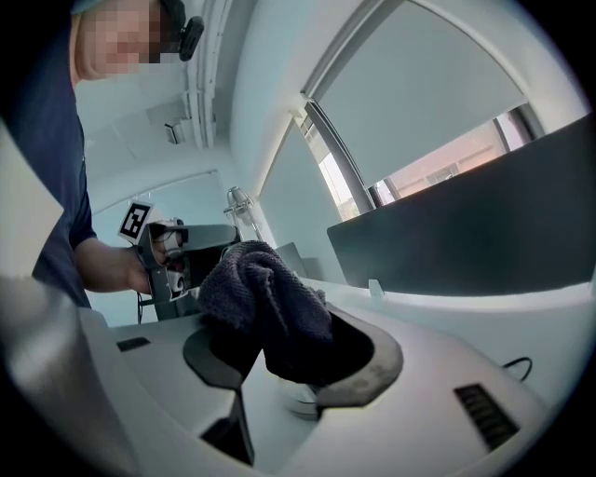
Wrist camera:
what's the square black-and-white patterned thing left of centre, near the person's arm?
a fiducial marker tag
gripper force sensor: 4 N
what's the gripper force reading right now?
4 N
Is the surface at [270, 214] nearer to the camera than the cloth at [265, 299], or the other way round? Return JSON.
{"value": "cloth at [265, 299]"}
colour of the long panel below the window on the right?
dark grey
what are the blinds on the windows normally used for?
They block or soften the light coming in through the windows.
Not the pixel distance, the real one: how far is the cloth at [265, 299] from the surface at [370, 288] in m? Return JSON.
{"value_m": 0.434}
